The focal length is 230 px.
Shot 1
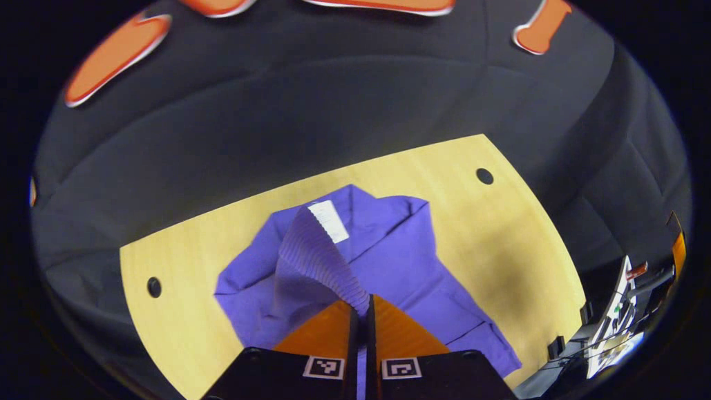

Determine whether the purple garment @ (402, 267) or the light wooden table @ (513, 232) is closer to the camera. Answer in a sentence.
Of the purple garment @ (402, 267) and the light wooden table @ (513, 232), nearest the camera position is the purple garment.
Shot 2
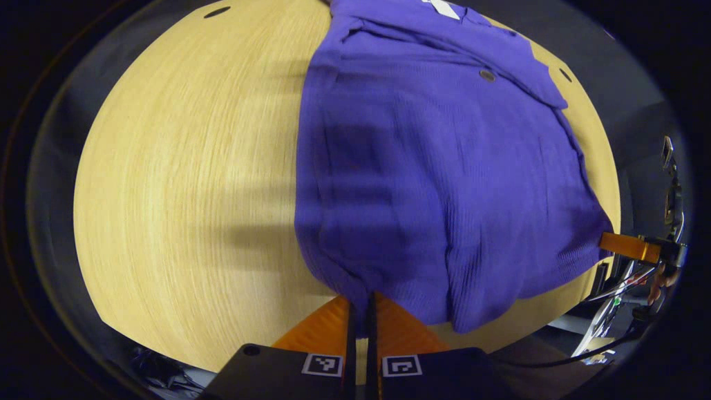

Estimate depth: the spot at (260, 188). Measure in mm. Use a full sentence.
The distance between the camera and the spot at (260, 188) comes out to 150 mm.
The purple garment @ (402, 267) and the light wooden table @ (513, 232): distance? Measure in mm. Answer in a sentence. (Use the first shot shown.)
As the crow flies, the purple garment @ (402, 267) to the light wooden table @ (513, 232) is 333 mm.
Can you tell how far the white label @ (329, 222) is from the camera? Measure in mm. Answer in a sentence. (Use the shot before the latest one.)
The distance between the lens and the white label @ (329, 222) is 453 mm.
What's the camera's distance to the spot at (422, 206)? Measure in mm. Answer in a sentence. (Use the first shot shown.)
From where the picture was taken, the spot at (422, 206) is about 461 mm away.
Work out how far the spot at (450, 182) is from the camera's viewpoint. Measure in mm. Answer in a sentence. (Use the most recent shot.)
The spot at (450, 182) appears at a camera distance of 155 mm.
